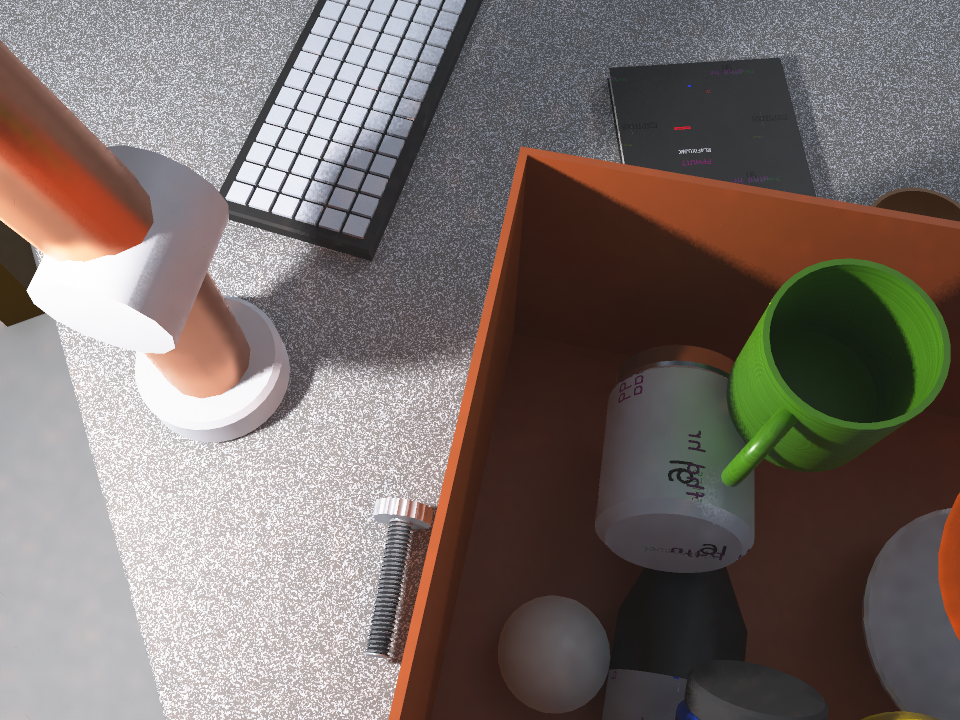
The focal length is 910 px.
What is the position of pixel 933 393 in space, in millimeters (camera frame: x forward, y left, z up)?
(402, -200, -15)

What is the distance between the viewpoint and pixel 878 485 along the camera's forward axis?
617mm

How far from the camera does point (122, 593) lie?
3.891 ft

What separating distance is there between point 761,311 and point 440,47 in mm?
362

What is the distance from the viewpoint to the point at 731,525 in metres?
0.47

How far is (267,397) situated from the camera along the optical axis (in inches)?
24.17

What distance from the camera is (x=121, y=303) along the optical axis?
0.44 meters

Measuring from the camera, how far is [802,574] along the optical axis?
1.949 ft

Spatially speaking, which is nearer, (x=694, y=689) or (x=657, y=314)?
(x=694, y=689)

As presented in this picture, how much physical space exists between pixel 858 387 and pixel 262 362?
1.227 feet

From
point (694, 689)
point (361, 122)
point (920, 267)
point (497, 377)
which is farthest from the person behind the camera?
point (361, 122)

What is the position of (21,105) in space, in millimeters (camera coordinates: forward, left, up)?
(381, 191, 106)

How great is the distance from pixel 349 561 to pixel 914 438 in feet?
1.30

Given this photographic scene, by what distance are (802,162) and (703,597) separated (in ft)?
1.20

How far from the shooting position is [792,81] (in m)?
0.76

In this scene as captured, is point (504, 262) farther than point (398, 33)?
No

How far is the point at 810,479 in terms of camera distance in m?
0.62

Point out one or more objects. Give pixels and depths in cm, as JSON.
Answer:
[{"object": "keyboard", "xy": [347, 120], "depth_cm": 71.9}, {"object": "jar", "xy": [673, 464], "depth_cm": 47.6}]
